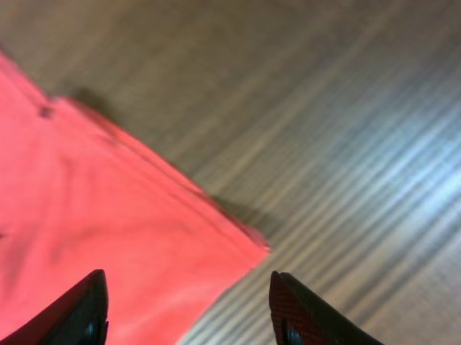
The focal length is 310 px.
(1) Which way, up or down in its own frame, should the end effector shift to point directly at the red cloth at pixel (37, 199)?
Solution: down
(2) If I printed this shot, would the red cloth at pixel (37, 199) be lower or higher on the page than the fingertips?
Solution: higher
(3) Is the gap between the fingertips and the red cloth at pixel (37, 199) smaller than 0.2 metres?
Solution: yes
